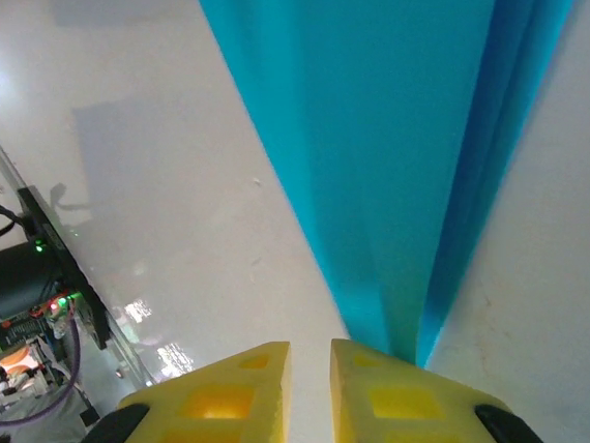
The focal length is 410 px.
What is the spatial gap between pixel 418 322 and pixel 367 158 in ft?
0.114

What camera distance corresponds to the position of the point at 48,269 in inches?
15.31

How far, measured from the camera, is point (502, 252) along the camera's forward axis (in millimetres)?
63

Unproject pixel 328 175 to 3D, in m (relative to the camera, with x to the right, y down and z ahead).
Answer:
(0.007, -0.010, 0.087)

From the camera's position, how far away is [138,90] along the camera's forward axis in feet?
0.473

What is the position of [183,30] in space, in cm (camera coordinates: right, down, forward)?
(-3.0, -5.2, 10.9)

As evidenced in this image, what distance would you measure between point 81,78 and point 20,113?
196mm

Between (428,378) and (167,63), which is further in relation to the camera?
(167,63)

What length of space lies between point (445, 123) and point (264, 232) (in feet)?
0.208

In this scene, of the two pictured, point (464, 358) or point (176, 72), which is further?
point (176, 72)

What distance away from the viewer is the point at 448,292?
7.4 centimetres

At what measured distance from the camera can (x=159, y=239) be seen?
18.1cm

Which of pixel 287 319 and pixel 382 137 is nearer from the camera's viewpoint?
pixel 382 137

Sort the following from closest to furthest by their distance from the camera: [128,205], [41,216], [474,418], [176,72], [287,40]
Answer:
[474,418], [287,40], [176,72], [128,205], [41,216]

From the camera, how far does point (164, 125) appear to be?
0.454 ft

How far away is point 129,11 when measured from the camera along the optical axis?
128 mm

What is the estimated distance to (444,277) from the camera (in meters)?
0.073

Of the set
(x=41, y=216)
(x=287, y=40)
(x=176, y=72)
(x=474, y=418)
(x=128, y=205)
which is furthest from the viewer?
(x=41, y=216)

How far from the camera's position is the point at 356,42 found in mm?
70

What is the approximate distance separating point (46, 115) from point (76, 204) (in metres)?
0.062

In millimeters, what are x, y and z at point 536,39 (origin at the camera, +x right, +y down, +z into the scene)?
(31, -23, 50)

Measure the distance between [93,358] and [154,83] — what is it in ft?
1.546

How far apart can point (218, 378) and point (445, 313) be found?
4.3 centimetres
